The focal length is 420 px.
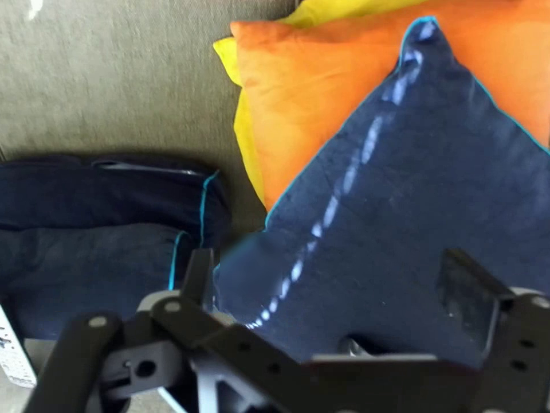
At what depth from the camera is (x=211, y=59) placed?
2.107ft

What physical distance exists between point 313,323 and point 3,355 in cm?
43.8

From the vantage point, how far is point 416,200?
410mm

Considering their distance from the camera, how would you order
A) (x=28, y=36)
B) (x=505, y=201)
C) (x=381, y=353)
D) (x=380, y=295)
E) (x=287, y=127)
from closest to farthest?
(x=505, y=201), (x=380, y=295), (x=381, y=353), (x=287, y=127), (x=28, y=36)

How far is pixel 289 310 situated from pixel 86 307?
27.7cm

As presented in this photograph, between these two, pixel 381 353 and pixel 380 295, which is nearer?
pixel 380 295

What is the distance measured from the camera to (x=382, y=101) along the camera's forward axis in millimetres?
417

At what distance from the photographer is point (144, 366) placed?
0.11 m

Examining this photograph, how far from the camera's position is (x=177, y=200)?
0.66 metres

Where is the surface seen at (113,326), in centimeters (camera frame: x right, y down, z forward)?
(-4.0, 3.0, 10.2)

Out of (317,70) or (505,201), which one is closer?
(505,201)

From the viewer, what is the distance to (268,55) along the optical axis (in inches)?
20.68

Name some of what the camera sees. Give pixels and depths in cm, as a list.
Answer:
- remote (2,343): 55.2 cm

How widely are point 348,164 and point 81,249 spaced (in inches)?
15.48

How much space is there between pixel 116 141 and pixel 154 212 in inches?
6.44

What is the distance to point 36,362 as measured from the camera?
2.071 ft

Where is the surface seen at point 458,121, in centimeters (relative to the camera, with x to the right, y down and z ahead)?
(16.8, -7.9, 40.0)

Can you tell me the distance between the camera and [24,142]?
0.73 meters
